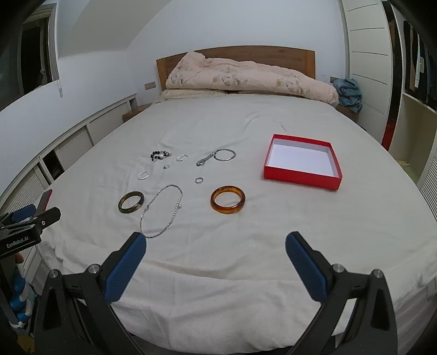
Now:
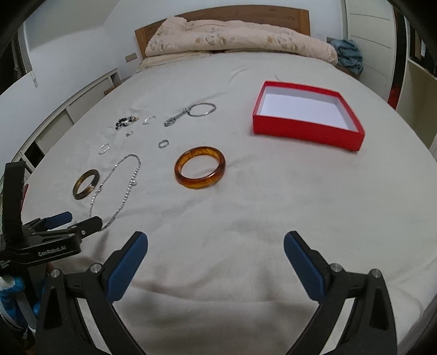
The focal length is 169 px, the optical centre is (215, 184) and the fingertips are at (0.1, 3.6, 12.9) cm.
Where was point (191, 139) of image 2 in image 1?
[219, 179]
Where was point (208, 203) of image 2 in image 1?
[234, 223]
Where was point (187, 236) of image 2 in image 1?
[221, 242]
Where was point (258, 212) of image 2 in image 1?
[266, 229]
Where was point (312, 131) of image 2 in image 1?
[304, 178]
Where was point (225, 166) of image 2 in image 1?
[244, 200]
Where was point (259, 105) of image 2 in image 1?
[269, 155]
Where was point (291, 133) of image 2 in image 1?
[289, 179]
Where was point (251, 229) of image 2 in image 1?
[262, 238]
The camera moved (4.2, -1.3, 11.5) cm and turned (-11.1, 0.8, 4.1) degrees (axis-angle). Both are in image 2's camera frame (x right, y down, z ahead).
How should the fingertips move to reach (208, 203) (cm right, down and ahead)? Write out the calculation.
In image 1: (234, 223)
Lens distortion: small
Without the rotation = (234, 223) rotated by (11.1, -0.8, -4.1) degrees = (233, 188)
Disparity in x = 233 - 208 = 25 px
Pixels from centre = 233 - 215 = 18 px
Depth = (focal length * move right - pixels from centre * move ahead) / disparity = (169 * 4.2 - 18 * 11.5) / 25 = (709.8 - 207) / 25 = 502.8 / 25 = 20.1 cm
Right of the camera = (x - centre x) * depth / focal length = (208 - 215) * 20.1 / 169 = -0.8 cm
Down from the camera = (y - centre y) * depth / focal length = (203 - 184) * 20.1 / 169 = 2.3 cm
Offset = (right, down, depth) - fingertips = (-0.8, 2.3, 20.1) - (0.1, 3.6, 12.9) = (-0.9, -1.3, 7.2) cm
Would the fingertips close on that exact spot? no
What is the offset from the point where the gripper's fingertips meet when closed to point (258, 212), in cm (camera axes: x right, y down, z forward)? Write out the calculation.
In image 1: (266, 229)
Lens distortion: too large to triangulate
Depth: about 17.5 cm
Right of the camera: about 4.6 cm
Down from the camera: about 3.0 cm
Offset = (right, down, depth) - fingertips = (4.6, 3.0, 17.5) - (0.1, 3.6, 12.9) = (4.5, -0.6, 4.6) cm
Would the fingertips close on that exact spot? no
